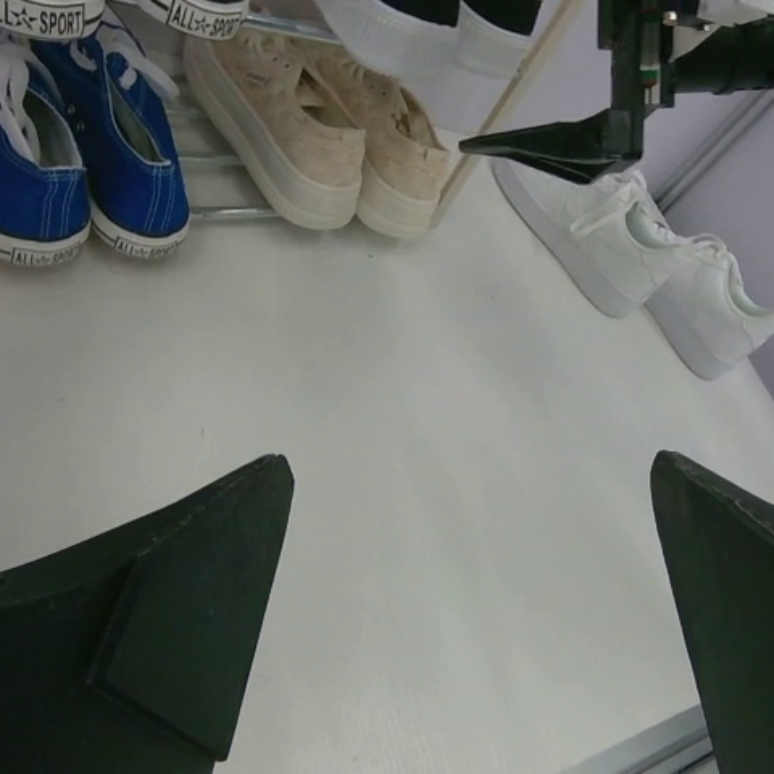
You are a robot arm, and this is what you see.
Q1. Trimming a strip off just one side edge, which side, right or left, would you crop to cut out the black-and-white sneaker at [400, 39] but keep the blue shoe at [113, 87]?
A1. right

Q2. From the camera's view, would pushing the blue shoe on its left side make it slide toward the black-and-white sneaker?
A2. yes

